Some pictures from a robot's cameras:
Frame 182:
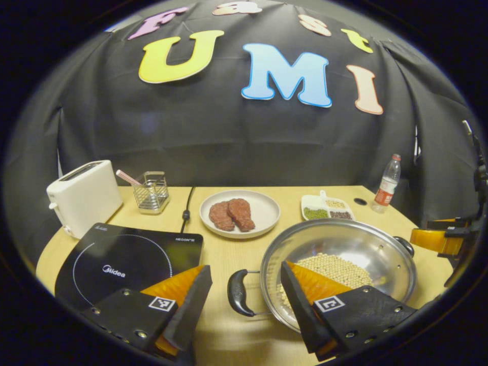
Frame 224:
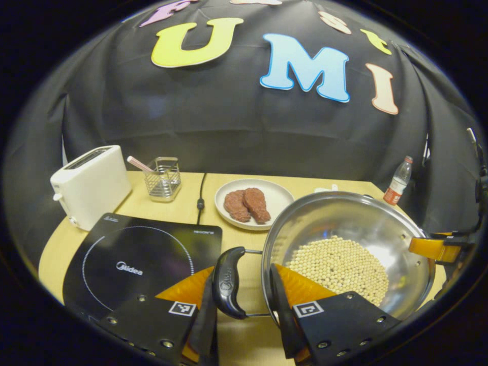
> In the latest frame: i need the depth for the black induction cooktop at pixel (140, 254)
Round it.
21cm from the camera.
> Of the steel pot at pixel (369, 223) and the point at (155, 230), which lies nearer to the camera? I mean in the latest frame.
The steel pot at pixel (369, 223), I think.
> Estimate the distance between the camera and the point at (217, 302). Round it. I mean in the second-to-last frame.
19cm or so.
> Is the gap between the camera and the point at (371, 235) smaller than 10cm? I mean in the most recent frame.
no
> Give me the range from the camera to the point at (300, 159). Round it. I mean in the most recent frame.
Roughly 64cm.
